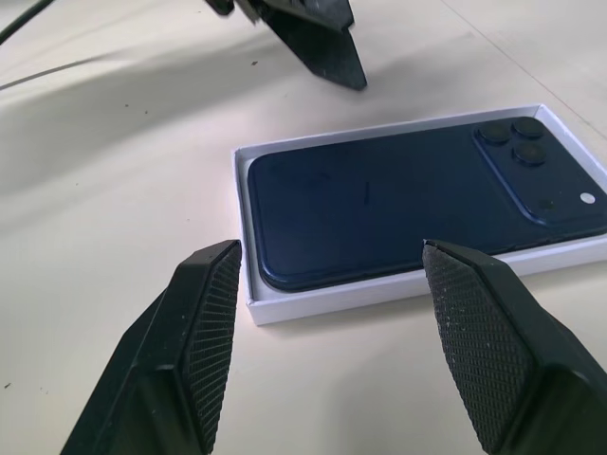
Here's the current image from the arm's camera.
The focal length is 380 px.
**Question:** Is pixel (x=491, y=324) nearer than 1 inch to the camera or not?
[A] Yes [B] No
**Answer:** B

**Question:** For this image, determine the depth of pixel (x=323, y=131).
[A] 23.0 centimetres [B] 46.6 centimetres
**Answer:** A

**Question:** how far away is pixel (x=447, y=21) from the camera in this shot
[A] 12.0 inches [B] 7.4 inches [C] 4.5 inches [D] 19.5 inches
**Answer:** A

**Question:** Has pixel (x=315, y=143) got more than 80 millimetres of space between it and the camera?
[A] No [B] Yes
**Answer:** B

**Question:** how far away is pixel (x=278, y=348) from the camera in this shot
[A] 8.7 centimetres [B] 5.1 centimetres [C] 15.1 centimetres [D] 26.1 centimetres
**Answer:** C

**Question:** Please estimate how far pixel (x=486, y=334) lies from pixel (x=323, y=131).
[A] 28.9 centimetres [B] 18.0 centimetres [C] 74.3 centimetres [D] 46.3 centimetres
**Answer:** B

